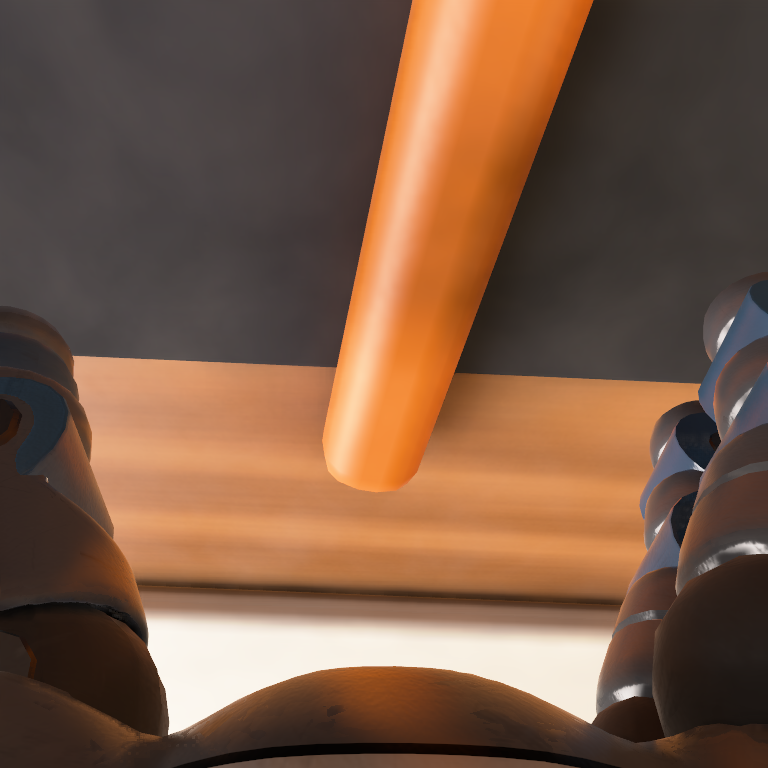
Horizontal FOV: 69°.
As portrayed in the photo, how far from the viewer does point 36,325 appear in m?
0.103

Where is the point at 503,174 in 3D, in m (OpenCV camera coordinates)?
(0.025, -0.044, 0.118)

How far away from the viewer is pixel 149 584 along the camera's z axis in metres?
0.278

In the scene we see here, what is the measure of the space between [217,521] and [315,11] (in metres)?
0.197

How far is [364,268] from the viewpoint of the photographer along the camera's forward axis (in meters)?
0.140

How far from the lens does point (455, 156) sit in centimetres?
11.4

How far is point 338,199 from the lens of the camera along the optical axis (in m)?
0.147

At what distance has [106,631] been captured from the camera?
5.9 centimetres

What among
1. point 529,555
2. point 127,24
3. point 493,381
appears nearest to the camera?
point 127,24

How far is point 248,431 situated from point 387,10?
0.143 m

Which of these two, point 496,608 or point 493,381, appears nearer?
point 493,381

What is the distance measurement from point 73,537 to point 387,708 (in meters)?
0.046

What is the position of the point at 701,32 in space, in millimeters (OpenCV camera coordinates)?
(69, -77, 122)

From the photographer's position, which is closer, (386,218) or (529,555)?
(386,218)

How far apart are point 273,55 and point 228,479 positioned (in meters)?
0.157

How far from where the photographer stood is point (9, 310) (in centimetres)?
10.2

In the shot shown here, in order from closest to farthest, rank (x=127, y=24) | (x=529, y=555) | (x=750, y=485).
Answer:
(x=750, y=485) < (x=127, y=24) < (x=529, y=555)

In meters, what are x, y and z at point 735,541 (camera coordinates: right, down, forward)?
(0.035, 0.016, 0.055)

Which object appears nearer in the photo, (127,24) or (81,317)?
(127,24)

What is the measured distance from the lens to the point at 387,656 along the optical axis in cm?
27.3

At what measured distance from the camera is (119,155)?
14.1 centimetres

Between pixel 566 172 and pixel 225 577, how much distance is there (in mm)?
233

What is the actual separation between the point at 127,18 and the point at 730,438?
144 mm
